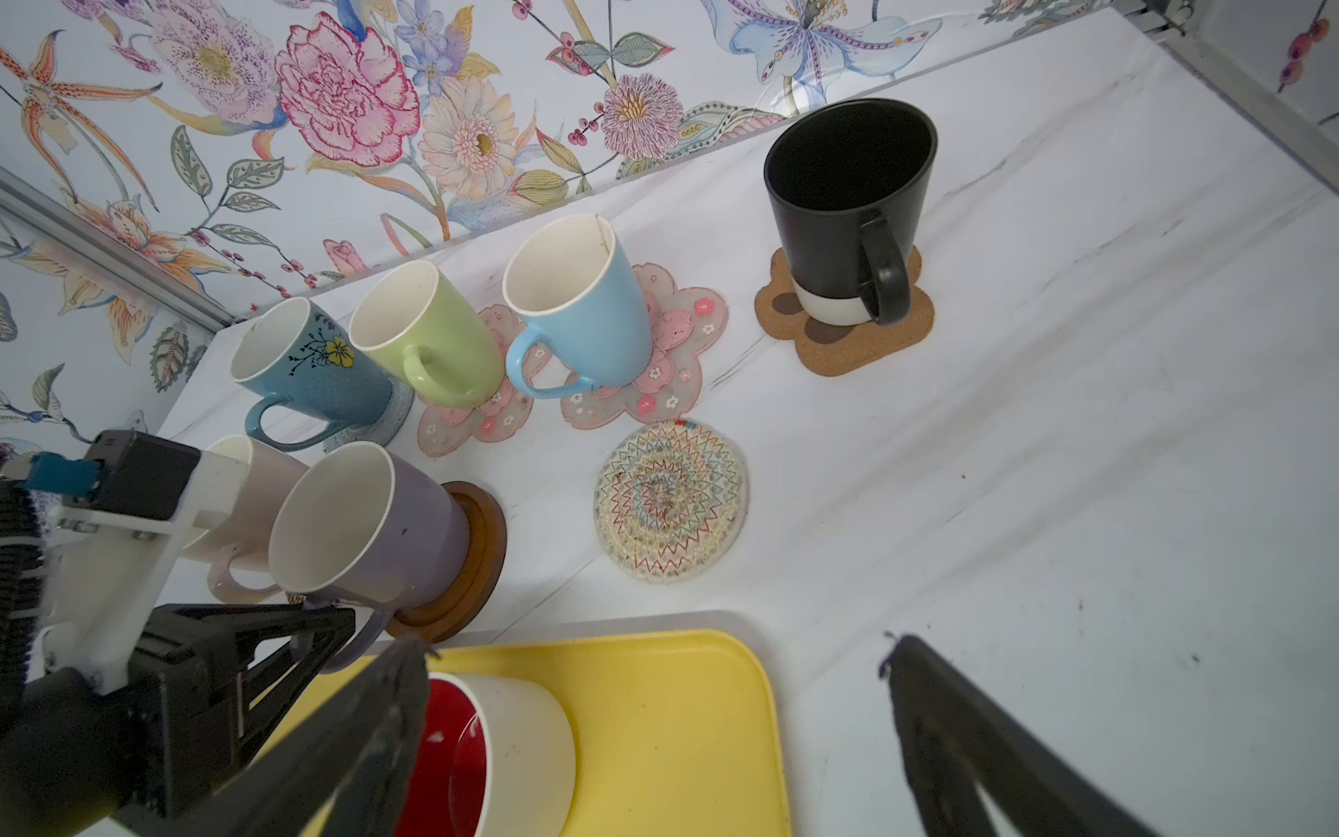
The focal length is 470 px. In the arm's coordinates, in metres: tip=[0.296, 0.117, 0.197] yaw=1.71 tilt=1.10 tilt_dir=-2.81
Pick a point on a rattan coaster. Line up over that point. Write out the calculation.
Rattan coaster: at (671, 486)
Going straight down, the gripper lands at: (773, 702)
Gap right in the image ≈ -0.049 m
Gap up in the image ≈ 0.116 m
Image right, in the arm's axes = (cos(yaw), sin(yaw)) = (cos(1.71), sin(1.71)) = (-0.139, 0.990)
Image up, in the arm's axes = (-sin(yaw), cos(yaw)) = (-0.990, -0.139)
Move = gap right * image right + gap up * image up = -0.049 * (-0.139, 0.990) + 0.116 * (-0.990, -0.139) = (-0.108, -0.065) m
New position = tip + move = (0.296, 0.117) + (-0.108, -0.065) = (0.188, 0.052) m
Distance to move = sqrt((-0.108)^2 + (-0.065)^2) = 0.126 m
Already lined up (within 0.02 m)? 0.126 >= 0.02, so no
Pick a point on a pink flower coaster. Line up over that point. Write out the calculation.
Pink flower coaster: at (690, 315)
Going straight down, the gripper lands at: (773, 702)
Gap right in the image ≈ -0.029 m
Gap up in the image ≈ 0.254 m
Image right, in the arm's axes = (cos(yaw), sin(yaw)) = (cos(1.71), sin(1.71)) = (-0.139, 0.990)
Image up, in the arm's axes = (-sin(yaw), cos(yaw)) = (-0.990, -0.139)
Move = gap right * image right + gap up * image up = -0.029 * (-0.139, 0.990) + 0.254 * (-0.990, -0.139) = (-0.247, -0.064) m
New position = tip + move = (0.296, 0.117) + (-0.247, -0.064) = (0.049, 0.053) m
Distance to move = sqrt((-0.247)^2 + (-0.064)^2) = 0.255 m
Already lined up (within 0.02 m)? 0.255 >= 0.02, so no
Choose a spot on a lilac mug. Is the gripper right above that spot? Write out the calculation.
Lilac mug: at (379, 565)
Going straight down, the gripper lands at: (773, 702)
Gap right in the image ≈ -0.204 m
Gap up in the image ≈ 0.066 m
Image right, in the arm's axes = (cos(yaw), sin(yaw)) = (cos(1.71), sin(1.71)) = (-0.139, 0.990)
Image up, in the arm's axes = (-sin(yaw), cos(yaw)) = (-0.990, -0.139)
Move = gap right * image right + gap up * image up = -0.204 * (-0.139, 0.990) + 0.066 * (-0.990, -0.139) = (-0.037, -0.211) m
New position = tip + move = (0.296, 0.117) + (-0.037, -0.211) = (0.259, -0.094) m
Distance to move = sqrt((-0.037)^2 + (-0.211)^2) = 0.214 m
Lined up (within 0.02 m)? 0.214 >= 0.02, so no
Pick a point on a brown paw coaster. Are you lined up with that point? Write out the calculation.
Brown paw coaster: at (834, 350)
Going straight down, the gripper lands at: (773, 702)
Gap right in the image ≈ 0.070 m
Gap up in the image ≈ 0.189 m
Image right, in the arm's axes = (cos(yaw), sin(yaw)) = (cos(1.71), sin(1.71)) = (-0.139, 0.990)
Image up, in the arm's axes = (-sin(yaw), cos(yaw)) = (-0.990, -0.139)
Move = gap right * image right + gap up * image up = 0.070 * (-0.139, 0.990) + 0.189 * (-0.990, -0.139) = (-0.197, 0.043) m
New position = tip + move = (0.296, 0.117) + (-0.197, 0.043) = (0.099, 0.160) m
Distance to move = sqrt((-0.197)^2 + 0.043^2) = 0.202 m
Lined up (within 0.02 m)? 0.202 >= 0.02, so no
